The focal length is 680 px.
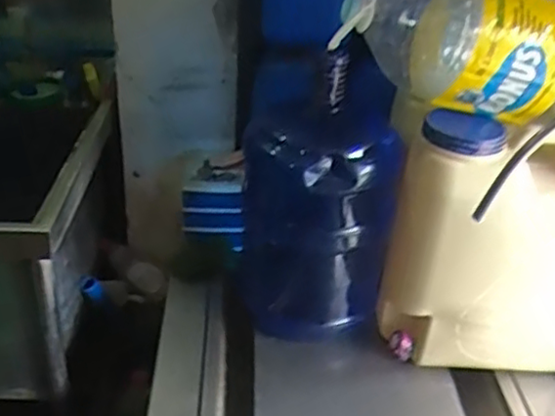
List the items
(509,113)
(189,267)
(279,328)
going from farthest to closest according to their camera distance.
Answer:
(189,267), (279,328), (509,113)

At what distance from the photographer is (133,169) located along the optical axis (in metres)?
1.57

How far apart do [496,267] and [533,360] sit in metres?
0.23

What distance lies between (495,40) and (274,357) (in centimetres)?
62.1

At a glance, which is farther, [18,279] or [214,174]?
[214,174]

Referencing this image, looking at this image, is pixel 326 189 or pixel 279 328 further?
pixel 279 328

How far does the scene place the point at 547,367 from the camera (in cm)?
118.5

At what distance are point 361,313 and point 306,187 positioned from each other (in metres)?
0.29

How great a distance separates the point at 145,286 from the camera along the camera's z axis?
1.66m

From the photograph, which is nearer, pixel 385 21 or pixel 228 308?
pixel 385 21

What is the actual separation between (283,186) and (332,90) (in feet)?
0.57

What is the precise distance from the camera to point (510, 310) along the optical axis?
1.11 meters

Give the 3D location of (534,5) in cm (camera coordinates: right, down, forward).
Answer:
(37.1, -29.3, 100.1)

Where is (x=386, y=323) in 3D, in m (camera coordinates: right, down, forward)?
(0.187, 0.199, 1.179)

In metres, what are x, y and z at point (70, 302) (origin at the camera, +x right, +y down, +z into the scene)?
(-0.415, 0.189, 1.346)

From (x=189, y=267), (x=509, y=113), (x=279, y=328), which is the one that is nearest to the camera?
(x=509, y=113)

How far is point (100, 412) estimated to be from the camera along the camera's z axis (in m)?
1.61

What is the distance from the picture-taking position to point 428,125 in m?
1.01

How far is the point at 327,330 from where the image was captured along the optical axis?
3.874 ft

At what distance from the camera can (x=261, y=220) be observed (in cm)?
126.6

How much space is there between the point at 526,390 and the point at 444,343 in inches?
7.16

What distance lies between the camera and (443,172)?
102.1 centimetres

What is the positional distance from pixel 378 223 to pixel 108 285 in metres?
0.67
